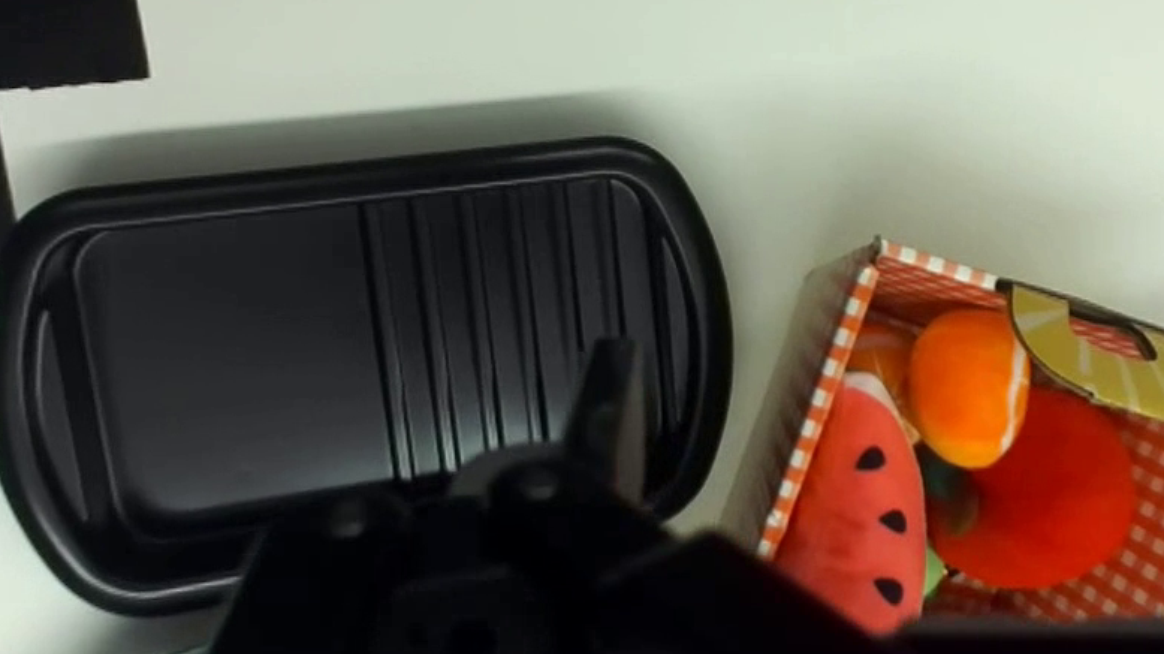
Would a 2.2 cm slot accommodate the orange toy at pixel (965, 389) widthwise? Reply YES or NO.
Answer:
NO
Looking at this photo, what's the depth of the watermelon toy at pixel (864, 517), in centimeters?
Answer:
From where the picture was taken, the watermelon toy at pixel (864, 517) is about 35.9 cm away.
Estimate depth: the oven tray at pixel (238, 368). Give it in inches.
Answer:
From where the picture was taken, the oven tray at pixel (238, 368) is about 16.3 in away.
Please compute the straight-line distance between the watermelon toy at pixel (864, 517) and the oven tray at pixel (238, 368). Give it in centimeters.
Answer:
The actual distance between the watermelon toy at pixel (864, 517) and the oven tray at pixel (238, 368) is close to 23.9 cm.
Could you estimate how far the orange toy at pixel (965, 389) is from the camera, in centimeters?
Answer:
The depth of the orange toy at pixel (965, 389) is 37.9 cm.
